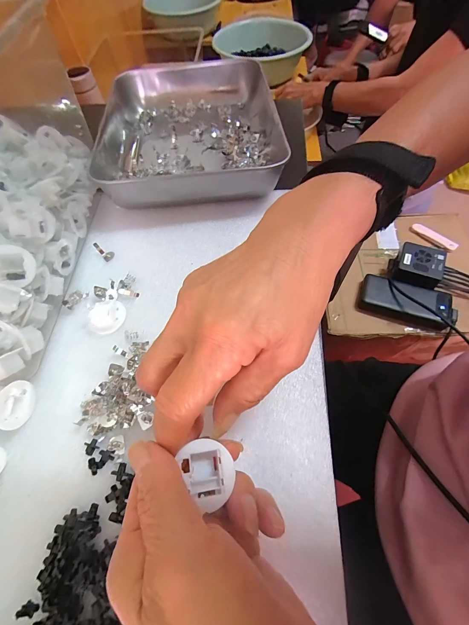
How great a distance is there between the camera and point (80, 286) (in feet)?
0.86

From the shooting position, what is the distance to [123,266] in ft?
0.89

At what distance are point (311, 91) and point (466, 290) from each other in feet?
2.04

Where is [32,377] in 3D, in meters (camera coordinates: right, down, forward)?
(-0.159, 0.052, 0.219)

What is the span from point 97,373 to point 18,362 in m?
0.06

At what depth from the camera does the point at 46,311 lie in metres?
0.24

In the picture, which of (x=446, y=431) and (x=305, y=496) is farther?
(x=446, y=431)

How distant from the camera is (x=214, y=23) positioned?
126.9 centimetres

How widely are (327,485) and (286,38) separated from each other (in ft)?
4.33

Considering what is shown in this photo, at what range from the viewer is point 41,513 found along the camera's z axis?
0.18 meters

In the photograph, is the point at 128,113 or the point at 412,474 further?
the point at 128,113

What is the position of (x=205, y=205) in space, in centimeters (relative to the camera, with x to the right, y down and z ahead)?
(-3.2, -11.6, 30.2)

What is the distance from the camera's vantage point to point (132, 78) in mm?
382

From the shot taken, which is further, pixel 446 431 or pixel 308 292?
pixel 446 431

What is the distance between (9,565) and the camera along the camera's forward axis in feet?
0.56

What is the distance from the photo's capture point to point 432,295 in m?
0.52

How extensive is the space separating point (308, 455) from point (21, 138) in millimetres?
388

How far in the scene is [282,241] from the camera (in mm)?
141

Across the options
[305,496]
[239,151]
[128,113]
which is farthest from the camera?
[128,113]

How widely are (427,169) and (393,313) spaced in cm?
42.9

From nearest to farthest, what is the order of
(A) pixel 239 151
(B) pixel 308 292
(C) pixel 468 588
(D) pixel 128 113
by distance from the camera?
(B) pixel 308 292 < (C) pixel 468 588 < (A) pixel 239 151 < (D) pixel 128 113

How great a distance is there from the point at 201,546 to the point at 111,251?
0.838 ft

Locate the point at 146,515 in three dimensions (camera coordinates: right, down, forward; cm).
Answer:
(-3.6, 8.3, 11.4)
